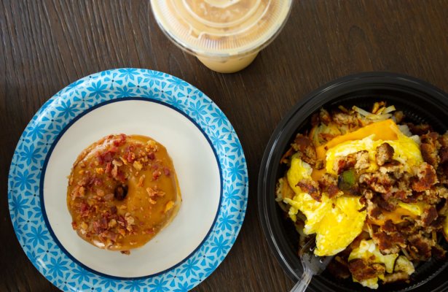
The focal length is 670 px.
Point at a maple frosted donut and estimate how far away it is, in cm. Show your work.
Pixel: (122, 192)
Edge pixels: (89, 241), (157, 142)
Size in the image = sqrt((157 - 89)^2 + (241 - 142)^2) = 120 px
True size: about 10.2 cm
Distance = focal length * true size / size in the image = 670 * 10.2 / 120 = 56.9 cm
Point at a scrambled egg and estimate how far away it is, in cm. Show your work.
Pixel: (325, 213)
Edge pixels: (288, 171), (350, 243)
Size in the image = sqrt((350 - 288)^2 + (243 - 171)^2) = 95 px
True size: about 7.8 cm
Distance = focal length * true size / size in the image = 670 * 7.8 / 95 = 55.0 cm
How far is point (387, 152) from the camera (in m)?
0.531
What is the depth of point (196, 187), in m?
0.600
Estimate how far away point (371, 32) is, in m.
0.599
